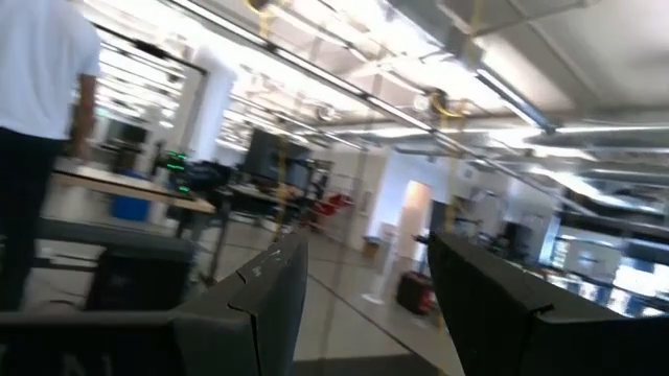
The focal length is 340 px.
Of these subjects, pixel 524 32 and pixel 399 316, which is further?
pixel 399 316

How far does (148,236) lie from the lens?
7.454 ft

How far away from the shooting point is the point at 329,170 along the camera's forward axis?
6238 mm

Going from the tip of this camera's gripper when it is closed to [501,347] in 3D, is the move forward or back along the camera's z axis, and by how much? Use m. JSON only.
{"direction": "back", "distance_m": 0.042}

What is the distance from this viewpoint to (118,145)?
2839 mm

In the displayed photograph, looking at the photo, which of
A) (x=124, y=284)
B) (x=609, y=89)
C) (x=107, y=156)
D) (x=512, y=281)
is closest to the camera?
(x=512, y=281)

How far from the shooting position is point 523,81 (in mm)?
3658

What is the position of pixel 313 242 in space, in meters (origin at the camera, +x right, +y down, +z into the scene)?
(-0.425, 0.907, 5.967)

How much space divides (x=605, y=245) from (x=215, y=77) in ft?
17.642

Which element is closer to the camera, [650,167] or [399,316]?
[399,316]

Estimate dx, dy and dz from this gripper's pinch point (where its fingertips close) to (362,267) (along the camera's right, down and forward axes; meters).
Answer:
(0.375, 1.165, 5.127)

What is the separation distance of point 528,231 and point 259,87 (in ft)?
14.521

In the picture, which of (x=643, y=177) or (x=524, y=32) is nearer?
(x=524, y=32)

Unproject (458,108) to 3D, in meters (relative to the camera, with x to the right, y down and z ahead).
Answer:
(1.552, -1.067, 4.329)

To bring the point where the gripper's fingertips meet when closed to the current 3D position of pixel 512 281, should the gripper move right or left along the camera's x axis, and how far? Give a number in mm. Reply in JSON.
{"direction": "right", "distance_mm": 26}

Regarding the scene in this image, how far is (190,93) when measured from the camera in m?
3.502

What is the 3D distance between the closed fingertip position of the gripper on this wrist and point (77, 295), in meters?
2.731

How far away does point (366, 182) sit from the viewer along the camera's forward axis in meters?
6.003

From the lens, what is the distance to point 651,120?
3.435m

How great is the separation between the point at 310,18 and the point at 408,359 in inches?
127.28

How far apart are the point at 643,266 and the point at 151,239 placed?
215.99 inches

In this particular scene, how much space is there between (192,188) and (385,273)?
2.346m

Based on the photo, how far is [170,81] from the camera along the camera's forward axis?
3.379 m

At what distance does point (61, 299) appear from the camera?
6.798 feet

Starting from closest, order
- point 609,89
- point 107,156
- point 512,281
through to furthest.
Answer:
point 512,281 → point 107,156 → point 609,89

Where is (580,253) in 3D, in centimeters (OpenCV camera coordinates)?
(336.3, 85.8, 463.2)

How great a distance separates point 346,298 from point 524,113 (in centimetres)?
290.6
